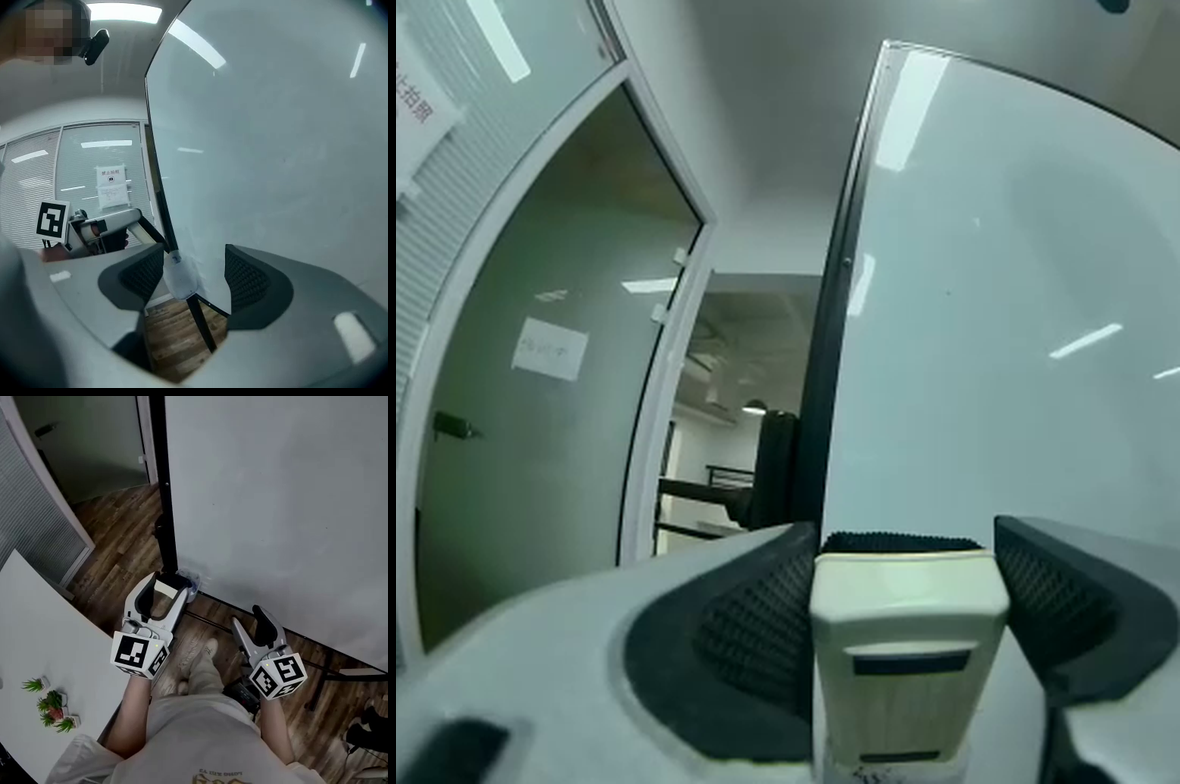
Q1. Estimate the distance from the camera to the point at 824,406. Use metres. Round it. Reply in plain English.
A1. 0.20 m, roughly.

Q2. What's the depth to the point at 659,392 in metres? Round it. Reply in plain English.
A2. 1.55 m, roughly.

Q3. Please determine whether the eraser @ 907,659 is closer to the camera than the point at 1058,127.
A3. Yes

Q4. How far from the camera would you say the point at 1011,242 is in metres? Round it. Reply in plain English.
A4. About 0.20 m.

